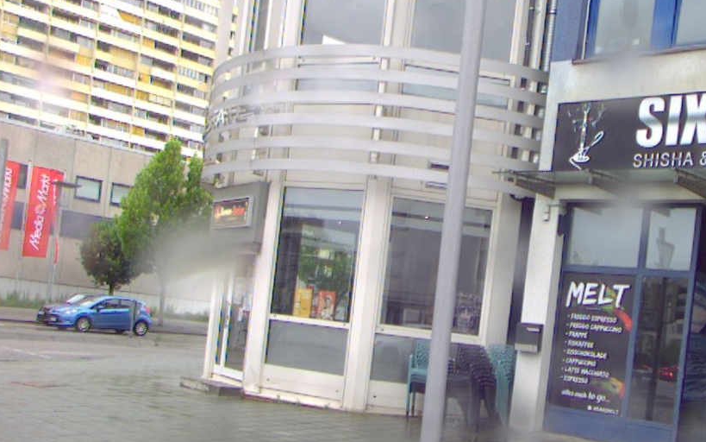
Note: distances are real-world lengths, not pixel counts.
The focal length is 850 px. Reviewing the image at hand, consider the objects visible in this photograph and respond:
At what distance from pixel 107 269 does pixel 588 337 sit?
1858 inches

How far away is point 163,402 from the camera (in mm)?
11734

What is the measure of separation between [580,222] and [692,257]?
5.66 feet

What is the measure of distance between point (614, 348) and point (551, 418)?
1.30m

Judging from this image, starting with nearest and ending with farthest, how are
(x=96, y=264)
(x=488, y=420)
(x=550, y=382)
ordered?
(x=550, y=382)
(x=488, y=420)
(x=96, y=264)

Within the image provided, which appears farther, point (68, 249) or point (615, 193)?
point (68, 249)

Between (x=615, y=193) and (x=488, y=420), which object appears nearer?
(x=615, y=193)

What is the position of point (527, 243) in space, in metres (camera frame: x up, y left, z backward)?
(-0.32, -2.63, -12.71)

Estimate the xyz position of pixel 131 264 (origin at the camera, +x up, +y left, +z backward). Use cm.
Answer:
(-276, 1395, -5533)

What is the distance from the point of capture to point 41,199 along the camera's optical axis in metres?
50.7

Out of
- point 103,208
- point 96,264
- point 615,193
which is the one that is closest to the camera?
point 615,193

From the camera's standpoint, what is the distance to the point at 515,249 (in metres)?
12.5

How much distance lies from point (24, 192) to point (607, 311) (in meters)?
51.6

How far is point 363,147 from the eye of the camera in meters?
12.3

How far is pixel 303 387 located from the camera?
41.9 ft

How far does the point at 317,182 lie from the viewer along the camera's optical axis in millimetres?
13134

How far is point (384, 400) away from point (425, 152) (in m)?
3.49

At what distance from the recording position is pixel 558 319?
453 inches

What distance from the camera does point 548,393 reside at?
449 inches

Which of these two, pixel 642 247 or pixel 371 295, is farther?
pixel 371 295

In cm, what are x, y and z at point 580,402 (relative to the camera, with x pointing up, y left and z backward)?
(-233, -306, -1105)

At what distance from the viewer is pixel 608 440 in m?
10.6

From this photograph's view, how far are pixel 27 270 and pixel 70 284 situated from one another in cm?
281
